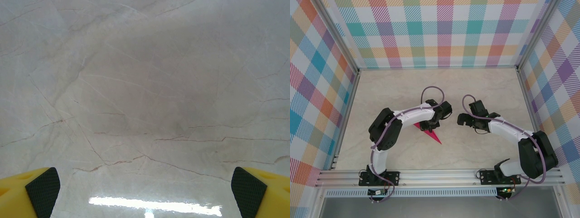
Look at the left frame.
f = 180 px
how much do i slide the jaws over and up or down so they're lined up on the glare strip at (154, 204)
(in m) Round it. 0.01m to the right, then 0.06m down.
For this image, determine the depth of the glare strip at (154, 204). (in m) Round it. 0.14m.
